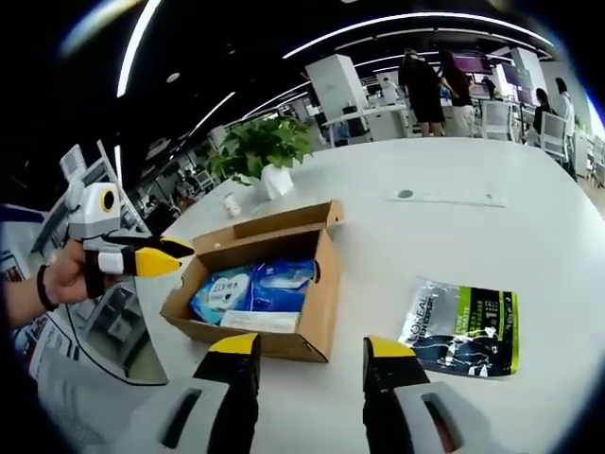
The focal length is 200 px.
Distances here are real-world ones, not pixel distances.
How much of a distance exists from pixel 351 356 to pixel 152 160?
6578mm

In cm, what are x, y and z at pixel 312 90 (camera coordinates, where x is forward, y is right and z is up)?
(446.7, 5.4, 434.8)

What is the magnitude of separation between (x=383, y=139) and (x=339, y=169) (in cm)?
256.6

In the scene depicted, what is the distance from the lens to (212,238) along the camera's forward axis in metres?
0.425

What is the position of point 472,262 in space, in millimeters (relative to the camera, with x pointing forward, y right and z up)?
(225, 240, -29)

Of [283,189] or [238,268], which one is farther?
[283,189]

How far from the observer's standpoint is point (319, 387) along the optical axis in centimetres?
18.8

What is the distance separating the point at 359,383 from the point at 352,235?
0.271 m

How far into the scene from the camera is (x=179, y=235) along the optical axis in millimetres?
936

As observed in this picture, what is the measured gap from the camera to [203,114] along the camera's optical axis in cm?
427.6

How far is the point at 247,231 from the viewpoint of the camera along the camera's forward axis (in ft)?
1.615

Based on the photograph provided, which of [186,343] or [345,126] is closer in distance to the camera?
[186,343]

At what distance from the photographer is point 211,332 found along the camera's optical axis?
0.237 m

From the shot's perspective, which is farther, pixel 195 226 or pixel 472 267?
pixel 195 226

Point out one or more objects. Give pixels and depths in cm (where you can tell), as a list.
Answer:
- brown cardboard shoe box [284,312]: 21.5 cm
- round white table [492,246]
- flat white bar [444,197]: 36.3 cm
- potted plant [263,151]: 57.9 cm

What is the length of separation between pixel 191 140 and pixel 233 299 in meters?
6.523

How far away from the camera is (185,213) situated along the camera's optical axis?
1384mm

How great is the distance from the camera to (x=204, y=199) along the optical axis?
1.443m
